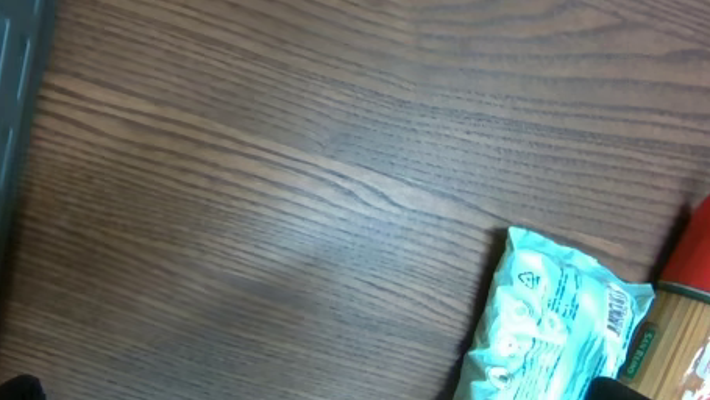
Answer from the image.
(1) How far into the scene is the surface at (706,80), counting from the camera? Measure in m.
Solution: 0.31
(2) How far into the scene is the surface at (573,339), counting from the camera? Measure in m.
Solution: 0.26
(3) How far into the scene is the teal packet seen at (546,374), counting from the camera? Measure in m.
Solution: 0.25
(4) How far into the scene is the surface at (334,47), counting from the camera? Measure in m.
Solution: 0.27
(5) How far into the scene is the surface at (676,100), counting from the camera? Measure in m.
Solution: 0.30
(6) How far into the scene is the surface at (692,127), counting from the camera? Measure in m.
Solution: 0.30
